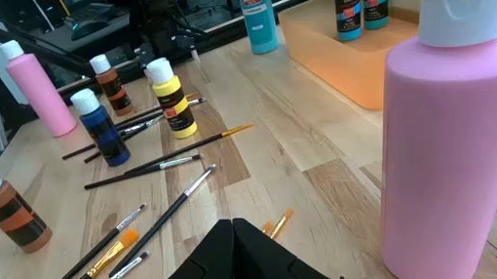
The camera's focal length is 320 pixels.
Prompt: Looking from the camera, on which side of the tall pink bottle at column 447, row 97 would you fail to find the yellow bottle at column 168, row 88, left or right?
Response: right

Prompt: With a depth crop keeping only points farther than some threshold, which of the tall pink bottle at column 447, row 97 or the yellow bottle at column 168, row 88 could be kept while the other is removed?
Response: the yellow bottle

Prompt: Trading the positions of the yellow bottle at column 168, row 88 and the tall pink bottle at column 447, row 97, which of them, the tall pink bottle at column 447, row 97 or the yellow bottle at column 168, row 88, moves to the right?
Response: the yellow bottle

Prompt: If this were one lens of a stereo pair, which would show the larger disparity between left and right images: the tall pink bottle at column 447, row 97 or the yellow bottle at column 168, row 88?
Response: the tall pink bottle

